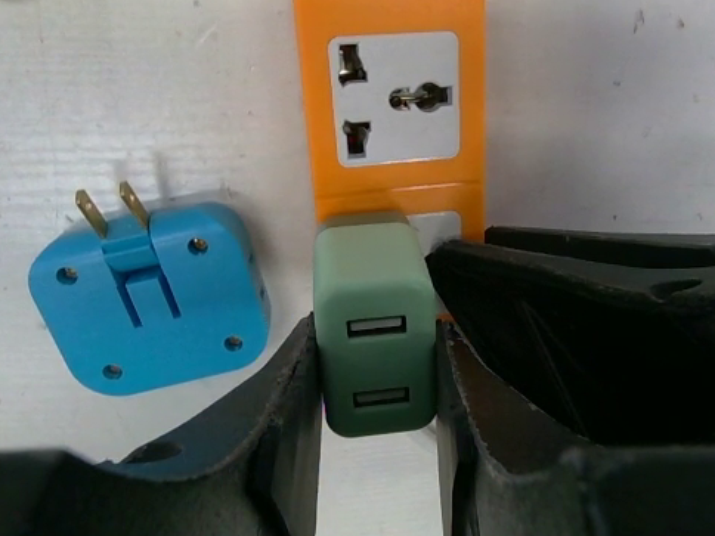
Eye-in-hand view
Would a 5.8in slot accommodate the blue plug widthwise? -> Yes.
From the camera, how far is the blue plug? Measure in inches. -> 7.0in.
